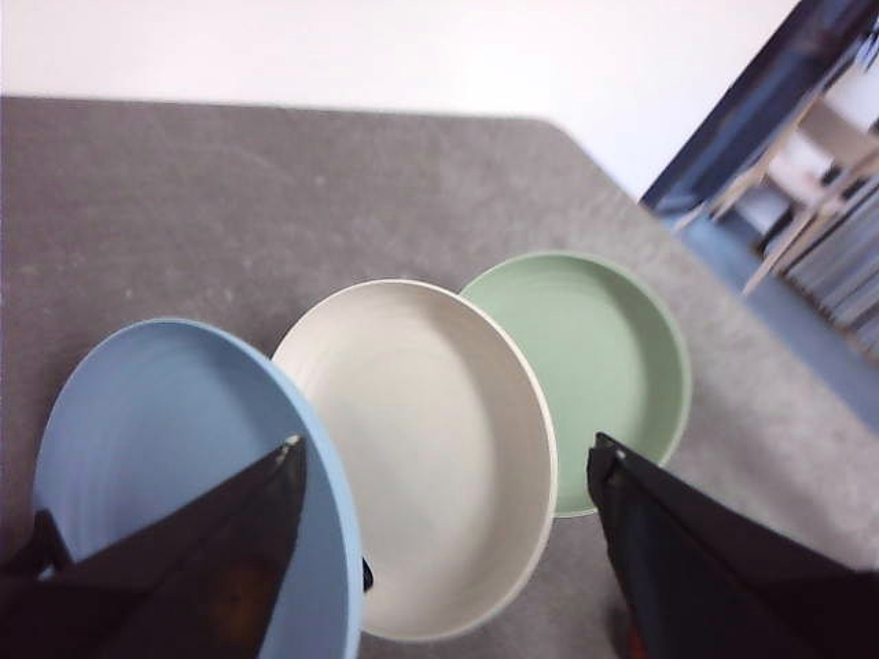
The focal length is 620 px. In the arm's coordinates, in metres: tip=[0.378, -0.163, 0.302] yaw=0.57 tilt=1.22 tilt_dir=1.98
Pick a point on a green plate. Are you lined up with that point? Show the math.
Green plate: at (592, 357)
Where the gripper would land if lowered straight down: below the image
Error right in the image: about 0.207 m
Error up in the image: about 0.277 m
Image right, in the arm's axes = (cos(yaw), sin(yaw)) = (cos(0.57), sin(0.57)) = (0.842, 0.540)
Image up, in the arm's axes = (-sin(yaw), cos(yaw)) = (-0.540, 0.842)
Move = error right * image right + error up * image up = 0.207 * (0.842, 0.540) + 0.277 * (-0.540, 0.842) = (0.025, 0.345) m
Goal = tip + move = (0.378, -0.163) + (0.025, 0.345) = (0.403, 0.182) m
Distance to move = sqrt(0.025^2 + 0.345^2) = 0.346 m
Lined up (within 0.02 m)? 0.346 >= 0.02, so no
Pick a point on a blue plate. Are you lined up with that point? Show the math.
Blue plate: at (150, 453)
Where the gripper would land if lowered straight down: below the image
Error right in the image: about -0.076 m
Error up in the image: about 0.107 m
Image right, in the arm's axes = (cos(yaw), sin(yaw)) = (cos(0.57), sin(0.57)) = (0.842, 0.540)
Image up, in the arm's axes = (-sin(yaw), cos(yaw)) = (-0.540, 0.842)
Move = error right * image right + error up * image up = -0.076 * (0.842, 0.540) + 0.107 * (-0.540, 0.842) = (-0.122, 0.049) m
Goal = tip + move = (0.378, -0.163) + (-0.122, 0.049) = (0.256, -0.114) m
Distance to move = sqrt((-0.122)^2 + 0.049^2) = 0.131 m
Lined up (within 0.02 m)? 0.131 >= 0.02, so no
